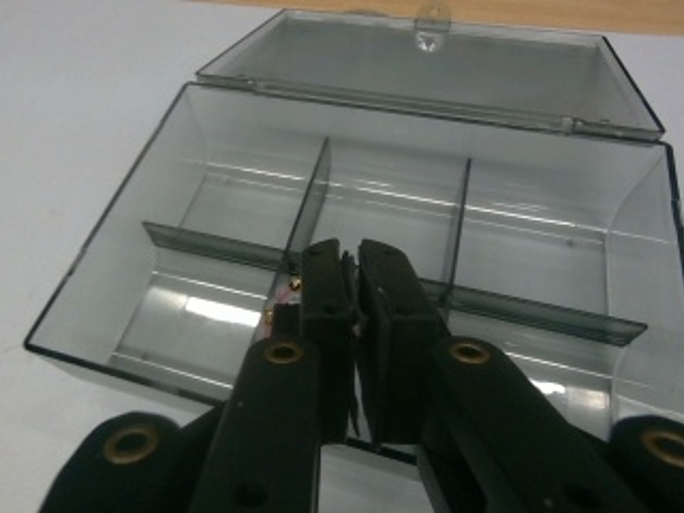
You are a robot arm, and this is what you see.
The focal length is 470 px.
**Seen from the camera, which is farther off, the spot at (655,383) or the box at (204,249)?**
It's the box at (204,249).

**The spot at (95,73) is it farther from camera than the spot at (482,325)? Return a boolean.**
True

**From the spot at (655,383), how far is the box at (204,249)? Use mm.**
Around 158 millimetres, point to point.

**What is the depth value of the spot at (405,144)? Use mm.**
Maybe 195 millimetres.

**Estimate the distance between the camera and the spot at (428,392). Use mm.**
About 75 millimetres from the camera.

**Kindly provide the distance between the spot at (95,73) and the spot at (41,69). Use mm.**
Estimated: 38 millimetres.

